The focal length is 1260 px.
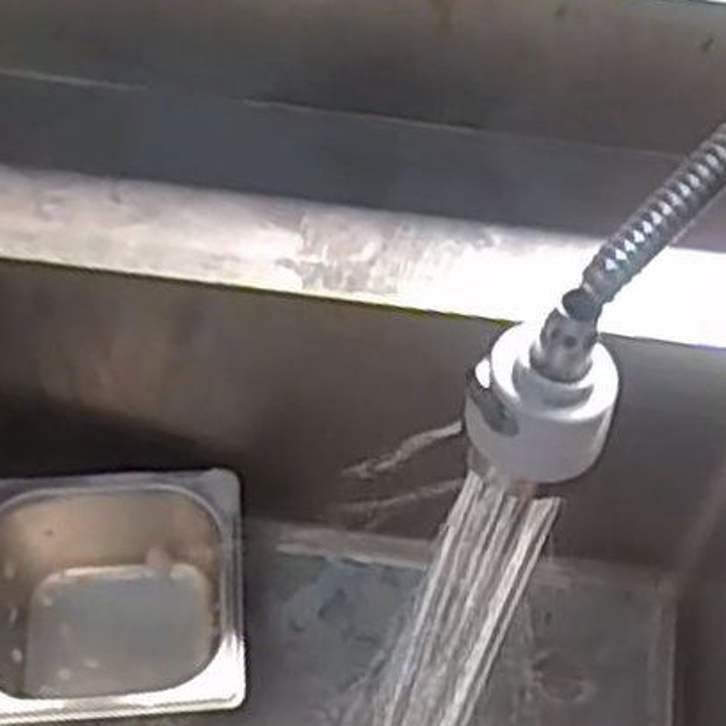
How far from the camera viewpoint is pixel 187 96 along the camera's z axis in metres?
0.74

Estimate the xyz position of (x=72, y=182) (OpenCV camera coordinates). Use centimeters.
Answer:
(-15.8, -9.7, 72.2)

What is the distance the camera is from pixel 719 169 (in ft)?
1.25

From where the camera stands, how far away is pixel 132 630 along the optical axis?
2.907ft

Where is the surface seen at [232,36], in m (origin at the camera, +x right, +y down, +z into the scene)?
(-0.067, -0.170, 0.693)

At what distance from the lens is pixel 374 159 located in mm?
745

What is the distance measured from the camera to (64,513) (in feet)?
2.87

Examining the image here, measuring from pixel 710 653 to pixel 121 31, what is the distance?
21.24 inches

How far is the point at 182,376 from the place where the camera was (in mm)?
776

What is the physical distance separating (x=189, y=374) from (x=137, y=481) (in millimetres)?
119

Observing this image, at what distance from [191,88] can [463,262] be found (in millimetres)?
181

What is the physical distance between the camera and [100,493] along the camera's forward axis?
0.86 metres

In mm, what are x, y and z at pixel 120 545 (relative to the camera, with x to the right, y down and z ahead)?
(-170, 129, 900)

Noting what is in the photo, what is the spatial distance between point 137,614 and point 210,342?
0.845ft

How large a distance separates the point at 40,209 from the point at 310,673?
0.37 metres

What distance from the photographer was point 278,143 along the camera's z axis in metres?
0.74

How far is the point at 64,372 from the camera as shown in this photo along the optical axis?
2.573ft

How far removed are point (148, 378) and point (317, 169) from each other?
162 mm
